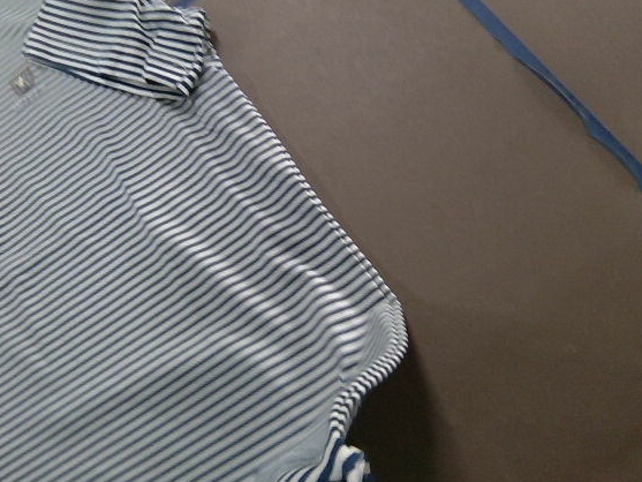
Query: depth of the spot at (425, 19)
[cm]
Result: 33.9 cm
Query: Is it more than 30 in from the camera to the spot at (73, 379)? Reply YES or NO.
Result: NO
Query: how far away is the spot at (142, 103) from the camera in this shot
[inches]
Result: 14.9 in
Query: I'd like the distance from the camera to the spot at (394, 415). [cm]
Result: 30.0 cm
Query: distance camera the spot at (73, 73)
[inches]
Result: 15.7 in
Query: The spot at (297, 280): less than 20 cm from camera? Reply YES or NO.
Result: NO
